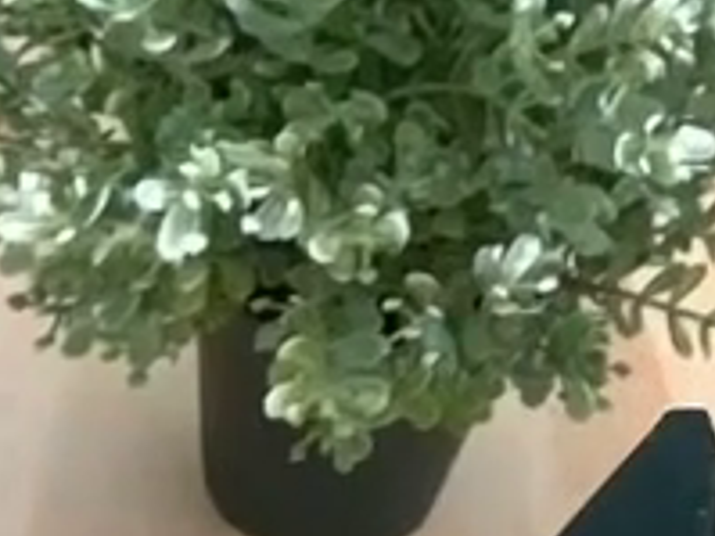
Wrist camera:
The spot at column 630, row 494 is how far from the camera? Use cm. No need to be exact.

8

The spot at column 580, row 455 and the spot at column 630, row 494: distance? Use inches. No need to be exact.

12

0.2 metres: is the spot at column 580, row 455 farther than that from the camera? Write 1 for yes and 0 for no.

1

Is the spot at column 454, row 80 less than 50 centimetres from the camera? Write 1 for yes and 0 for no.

1

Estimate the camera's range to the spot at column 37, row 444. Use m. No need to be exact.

0.33

